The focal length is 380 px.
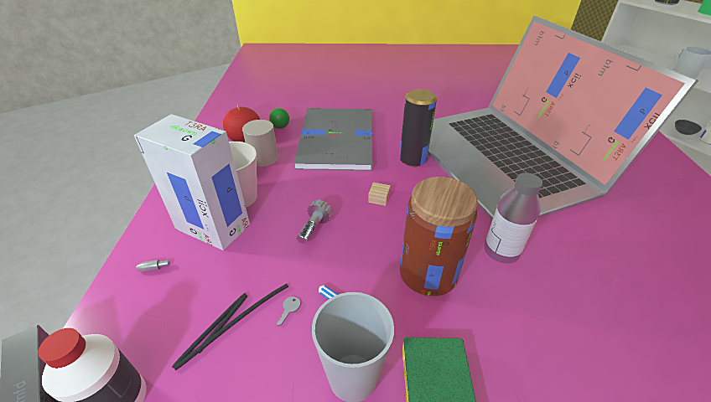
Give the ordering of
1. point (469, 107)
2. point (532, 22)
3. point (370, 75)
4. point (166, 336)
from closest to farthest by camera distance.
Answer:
point (166, 336) → point (532, 22) → point (469, 107) → point (370, 75)

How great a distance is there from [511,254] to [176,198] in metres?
0.471

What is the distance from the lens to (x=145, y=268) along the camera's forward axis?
518 mm

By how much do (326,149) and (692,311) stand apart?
59.6 cm

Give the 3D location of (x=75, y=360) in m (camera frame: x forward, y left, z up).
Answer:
(0.324, 0.240, -0.137)

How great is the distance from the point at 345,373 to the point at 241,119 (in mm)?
538

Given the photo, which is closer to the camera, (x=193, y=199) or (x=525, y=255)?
(x=193, y=199)

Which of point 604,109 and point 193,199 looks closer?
point 193,199

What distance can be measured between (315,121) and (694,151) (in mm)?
1897

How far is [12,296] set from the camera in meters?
1.541

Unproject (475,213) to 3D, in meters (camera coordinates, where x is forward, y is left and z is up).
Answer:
(0.433, -0.138, -0.015)

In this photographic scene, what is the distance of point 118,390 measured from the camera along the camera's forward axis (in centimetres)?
36.1

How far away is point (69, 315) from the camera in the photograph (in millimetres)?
1477

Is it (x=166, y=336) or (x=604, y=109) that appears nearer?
(x=166, y=336)

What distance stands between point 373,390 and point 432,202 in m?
0.214

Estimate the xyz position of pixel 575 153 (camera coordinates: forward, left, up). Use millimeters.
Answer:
(685, -398, 86)

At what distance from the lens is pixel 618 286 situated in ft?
1.680

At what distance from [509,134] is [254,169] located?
1.688ft

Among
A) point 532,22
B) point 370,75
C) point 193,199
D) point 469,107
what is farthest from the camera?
point 370,75

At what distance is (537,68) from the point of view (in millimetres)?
749

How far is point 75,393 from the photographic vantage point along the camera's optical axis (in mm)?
326

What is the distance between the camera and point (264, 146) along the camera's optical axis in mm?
684

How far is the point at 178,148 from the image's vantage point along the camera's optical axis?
452 millimetres
